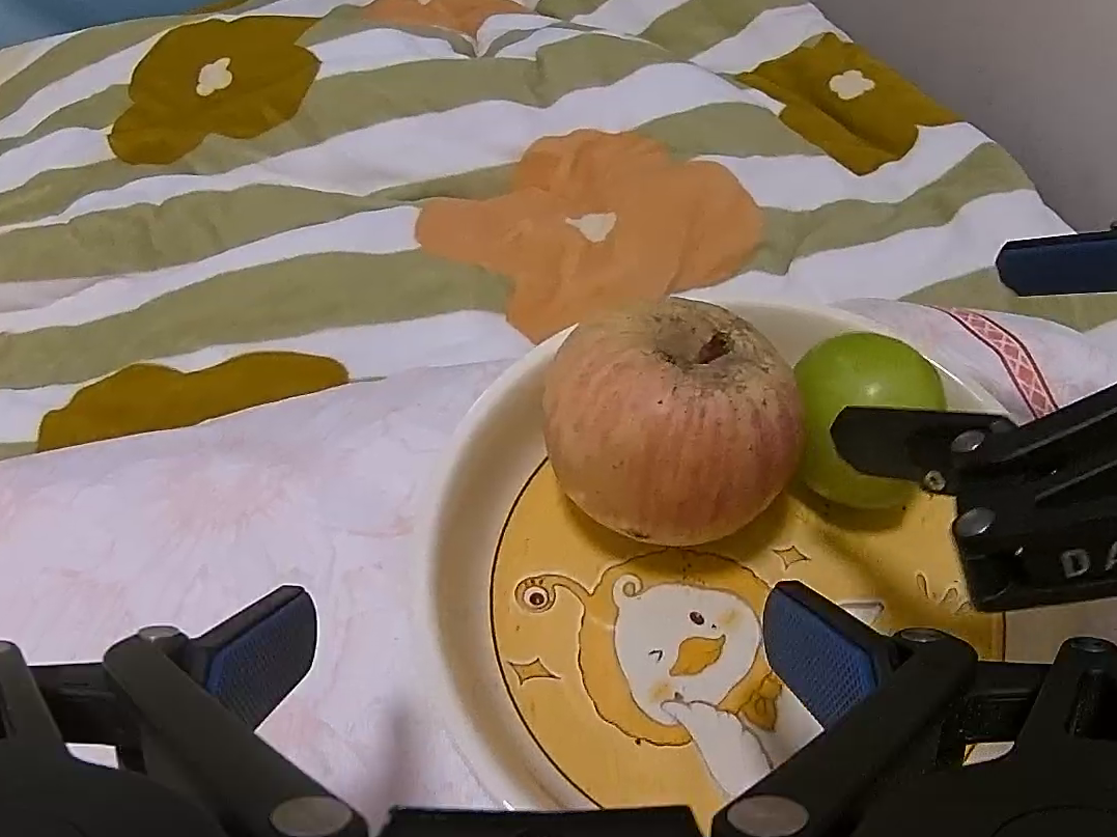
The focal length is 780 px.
How much jaw opening does the large red apple at (671,413) require? Tell me briefly. 6.9 cm
In this image, which is closer: the large red apple at (671,413) or the smaller green apple at (862,366)? Tell me briefly. It looks like the large red apple is nearer.
How long would a straight line from the smaller green apple at (862,366) to the large red apple at (671,413) be? Tell me briefly. About 7.1 cm apart.
